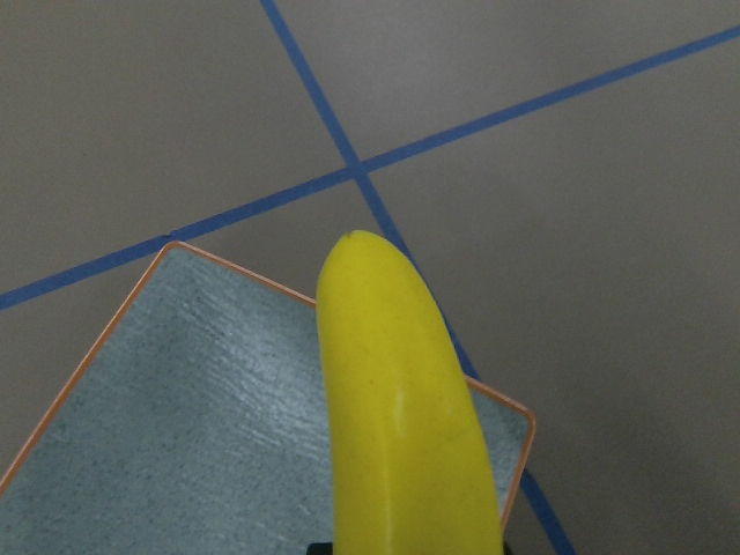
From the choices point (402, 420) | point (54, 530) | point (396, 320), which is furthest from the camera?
point (54, 530)

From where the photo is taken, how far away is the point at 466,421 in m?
0.151

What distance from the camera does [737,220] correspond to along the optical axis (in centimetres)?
36.1

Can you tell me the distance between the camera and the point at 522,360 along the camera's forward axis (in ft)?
1.068

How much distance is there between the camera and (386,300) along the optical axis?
0.175 metres

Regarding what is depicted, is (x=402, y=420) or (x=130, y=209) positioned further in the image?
(x=130, y=209)

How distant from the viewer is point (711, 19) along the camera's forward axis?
0.415 metres

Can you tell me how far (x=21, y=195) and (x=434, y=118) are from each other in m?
0.280

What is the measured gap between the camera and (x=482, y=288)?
33.9 cm

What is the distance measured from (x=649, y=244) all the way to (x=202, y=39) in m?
0.344

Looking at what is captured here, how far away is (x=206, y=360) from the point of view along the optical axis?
284mm

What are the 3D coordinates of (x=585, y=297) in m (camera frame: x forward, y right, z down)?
(0.340, 0.137, 0.011)

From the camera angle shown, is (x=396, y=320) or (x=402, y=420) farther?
(x=396, y=320)

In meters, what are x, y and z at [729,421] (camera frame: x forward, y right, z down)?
(0.318, 0.214, 0.085)

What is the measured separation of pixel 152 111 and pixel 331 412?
11.53 inches

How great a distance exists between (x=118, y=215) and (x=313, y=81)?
0.533ft

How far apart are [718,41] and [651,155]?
0.124m

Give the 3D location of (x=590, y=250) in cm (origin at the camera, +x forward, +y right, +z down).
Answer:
(35.0, 14.4, -1.9)

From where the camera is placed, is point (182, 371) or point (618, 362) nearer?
point (182, 371)

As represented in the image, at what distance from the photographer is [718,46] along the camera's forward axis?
40.6 centimetres

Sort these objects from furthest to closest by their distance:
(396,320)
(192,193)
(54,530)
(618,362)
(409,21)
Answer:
(409,21) > (192,193) > (618,362) > (54,530) > (396,320)

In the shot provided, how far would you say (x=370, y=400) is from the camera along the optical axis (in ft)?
0.502

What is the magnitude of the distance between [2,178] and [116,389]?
0.181 m
